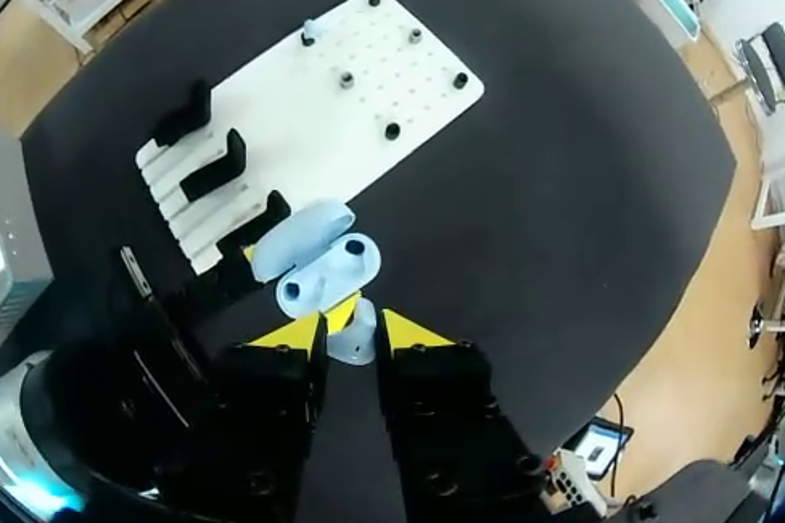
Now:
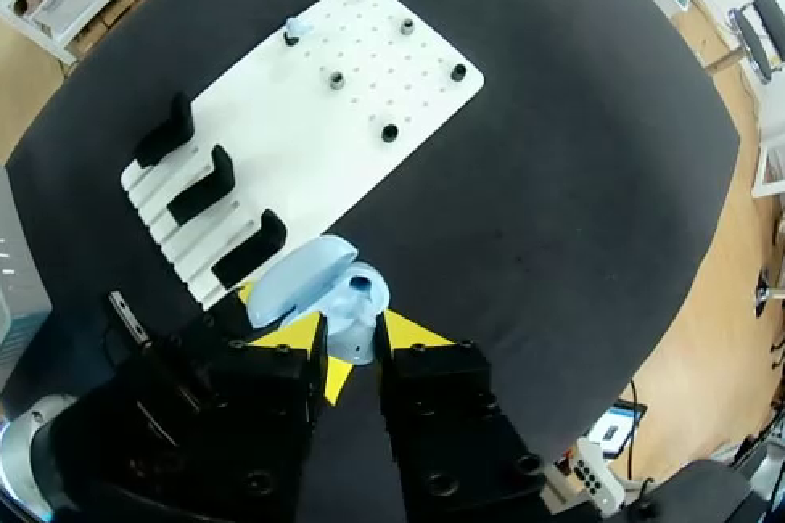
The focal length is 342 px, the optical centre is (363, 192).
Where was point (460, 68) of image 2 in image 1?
[462, 76]
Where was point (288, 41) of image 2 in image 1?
[305, 41]
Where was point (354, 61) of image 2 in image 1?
[364, 64]
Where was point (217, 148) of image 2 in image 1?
[232, 132]
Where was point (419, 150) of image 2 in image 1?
[419, 150]
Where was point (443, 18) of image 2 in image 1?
[449, 30]
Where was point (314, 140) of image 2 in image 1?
[322, 134]
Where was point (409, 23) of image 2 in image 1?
[417, 33]
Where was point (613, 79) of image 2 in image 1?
[610, 97]
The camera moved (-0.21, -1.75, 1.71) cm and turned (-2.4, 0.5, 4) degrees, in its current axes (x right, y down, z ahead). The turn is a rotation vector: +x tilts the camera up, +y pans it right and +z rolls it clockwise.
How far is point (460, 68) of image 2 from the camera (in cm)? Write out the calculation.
Same point in image 1: (462, 76)
Lens distortion: too large to triangulate
Depth by eye: about 25.5 cm
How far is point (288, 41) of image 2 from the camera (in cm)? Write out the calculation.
Same point in image 1: (305, 41)
Lens distortion: too large to triangulate
Depth by eye: about 26.1 cm
